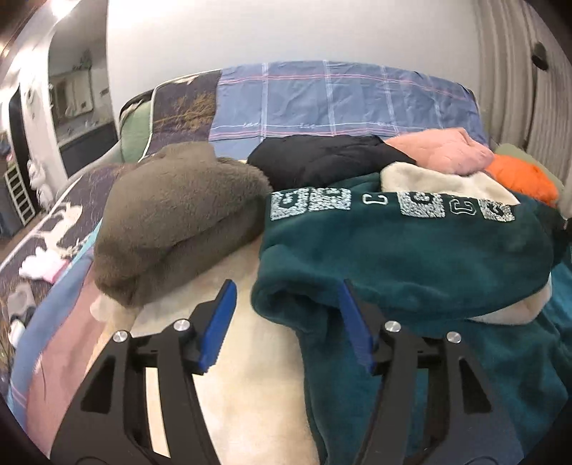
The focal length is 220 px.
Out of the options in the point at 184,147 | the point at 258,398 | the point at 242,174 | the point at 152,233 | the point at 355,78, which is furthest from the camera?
the point at 355,78

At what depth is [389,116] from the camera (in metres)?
0.868

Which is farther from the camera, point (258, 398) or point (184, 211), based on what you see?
point (184, 211)

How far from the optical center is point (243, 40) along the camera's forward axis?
2.846 feet

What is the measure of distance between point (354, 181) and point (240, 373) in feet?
0.873

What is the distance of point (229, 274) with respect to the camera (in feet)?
0.823

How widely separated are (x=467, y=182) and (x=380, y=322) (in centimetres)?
31.1

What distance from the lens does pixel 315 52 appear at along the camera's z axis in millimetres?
891

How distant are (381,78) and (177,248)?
117.0cm

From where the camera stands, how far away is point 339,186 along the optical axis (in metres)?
0.287

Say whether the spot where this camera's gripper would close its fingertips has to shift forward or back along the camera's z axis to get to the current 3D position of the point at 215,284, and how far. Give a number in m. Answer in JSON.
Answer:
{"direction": "forward", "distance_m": 0.113}

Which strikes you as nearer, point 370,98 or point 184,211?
point 184,211

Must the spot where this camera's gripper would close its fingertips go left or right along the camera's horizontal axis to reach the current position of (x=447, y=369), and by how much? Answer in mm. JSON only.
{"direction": "right", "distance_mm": 53}

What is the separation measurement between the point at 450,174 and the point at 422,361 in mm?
365

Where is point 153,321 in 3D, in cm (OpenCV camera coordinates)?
(-15.8, 11.2, 20.8)

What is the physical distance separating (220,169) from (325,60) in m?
1.037

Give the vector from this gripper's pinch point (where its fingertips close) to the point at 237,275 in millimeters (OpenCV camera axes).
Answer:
(-56, 22, 118)

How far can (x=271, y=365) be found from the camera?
15.6 cm

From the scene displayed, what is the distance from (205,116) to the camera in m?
0.927

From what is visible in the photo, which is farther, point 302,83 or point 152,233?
point 302,83

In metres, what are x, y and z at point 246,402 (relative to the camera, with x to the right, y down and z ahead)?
(-0.032, 0.139, 0.130)

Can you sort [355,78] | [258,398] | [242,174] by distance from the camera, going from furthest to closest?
[355,78] > [242,174] > [258,398]

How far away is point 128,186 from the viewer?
0.249 m

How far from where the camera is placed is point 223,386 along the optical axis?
0.144m

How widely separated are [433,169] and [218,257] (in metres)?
0.375

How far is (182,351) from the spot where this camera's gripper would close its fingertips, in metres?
0.078

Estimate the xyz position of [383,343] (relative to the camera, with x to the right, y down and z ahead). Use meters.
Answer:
(0.036, 0.043, 0.067)
